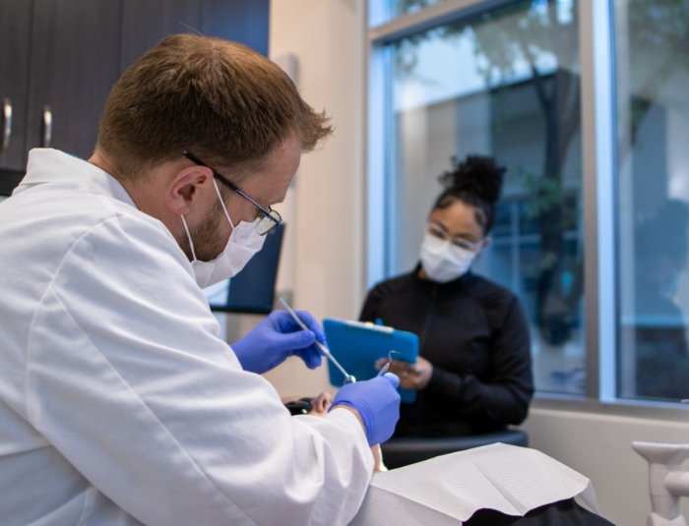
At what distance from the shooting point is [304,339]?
1349 mm

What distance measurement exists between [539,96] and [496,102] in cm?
21

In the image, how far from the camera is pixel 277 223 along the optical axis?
43.1 inches

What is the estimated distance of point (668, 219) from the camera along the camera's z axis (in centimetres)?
216

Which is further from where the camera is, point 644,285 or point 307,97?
point 307,97

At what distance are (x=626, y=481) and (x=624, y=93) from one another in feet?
4.32

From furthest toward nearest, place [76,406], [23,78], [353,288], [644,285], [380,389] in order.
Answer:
[353,288], [644,285], [23,78], [380,389], [76,406]

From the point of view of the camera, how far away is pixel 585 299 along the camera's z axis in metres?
2.16

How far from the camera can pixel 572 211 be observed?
238 cm

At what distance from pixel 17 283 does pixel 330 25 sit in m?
2.37

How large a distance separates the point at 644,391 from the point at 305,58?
1.94 metres

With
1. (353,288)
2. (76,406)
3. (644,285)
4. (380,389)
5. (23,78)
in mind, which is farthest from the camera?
(353,288)

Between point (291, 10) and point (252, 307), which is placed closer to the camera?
point (252, 307)

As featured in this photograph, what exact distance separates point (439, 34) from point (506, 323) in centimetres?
145

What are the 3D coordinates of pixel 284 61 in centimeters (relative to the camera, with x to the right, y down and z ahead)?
(-27, -91, 286)

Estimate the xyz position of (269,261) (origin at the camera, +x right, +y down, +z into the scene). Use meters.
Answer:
(-0.28, -0.01, 2.37)

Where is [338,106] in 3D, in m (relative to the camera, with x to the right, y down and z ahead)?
(-0.03, -0.68, 2.77)

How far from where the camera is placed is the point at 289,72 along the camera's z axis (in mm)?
2863

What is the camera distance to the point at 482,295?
6.86 feet

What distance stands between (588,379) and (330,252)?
115 cm

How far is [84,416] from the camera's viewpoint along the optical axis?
0.68m

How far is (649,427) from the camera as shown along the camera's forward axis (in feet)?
6.15

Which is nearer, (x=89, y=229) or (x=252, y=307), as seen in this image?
(x=89, y=229)
